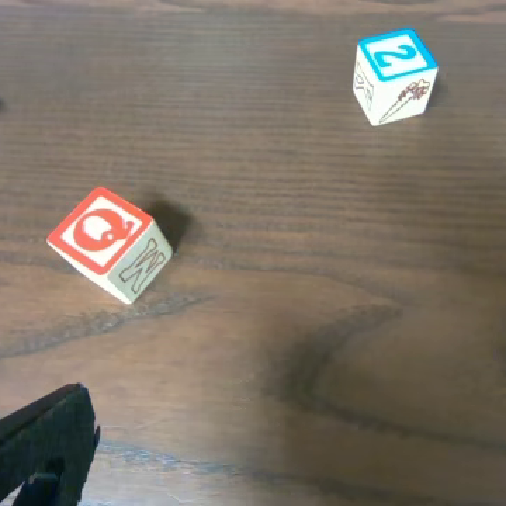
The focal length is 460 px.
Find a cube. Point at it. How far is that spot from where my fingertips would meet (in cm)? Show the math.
Where the fingertips would meet: pixel (308, 418), depth ≈ 9.5 cm
Cube: pixel (395, 68), depth ≈ 20.8 cm
Forward = object depth - fingertip depth = 20.8 - 9.5 = 11.3 cm
Right of the fingertips ≈ 4.0 cm
Down from the fingertips ≈ -11.8 cm
Total distance = √(forward² + right² + down²) = √(11.3² + 4.0² + (-11.8)²) = 16.8 cm
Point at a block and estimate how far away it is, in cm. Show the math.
Position in the image: (108, 239)
Edge pixels: (75, 209), (153, 277)
Apparent span = √((153 - 75)² + (277 - 209)²) = 103 px
True span ≈ 4.0 cm
Distance = focal length · true span / apparent span = 460 · 4.0 / 103 = 17.9 cm
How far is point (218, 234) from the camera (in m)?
0.21
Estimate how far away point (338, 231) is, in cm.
20.6
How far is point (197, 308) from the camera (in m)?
0.19
